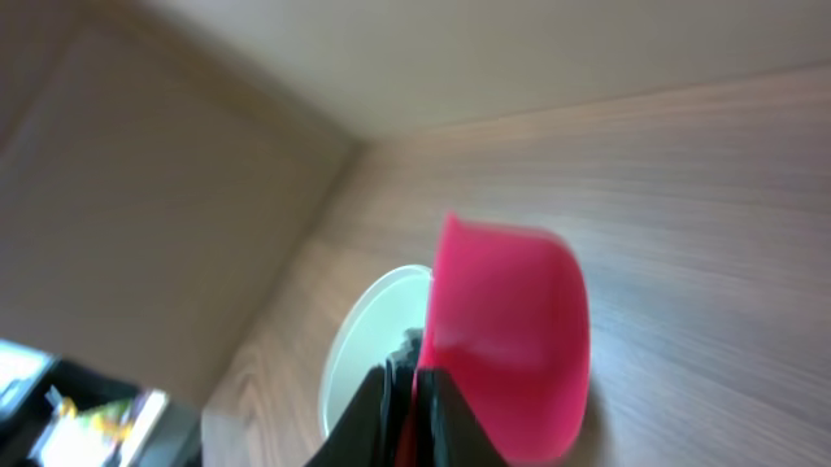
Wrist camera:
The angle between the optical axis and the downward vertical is 62°.
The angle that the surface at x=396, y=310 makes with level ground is 76°.
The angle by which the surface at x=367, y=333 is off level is 75°.
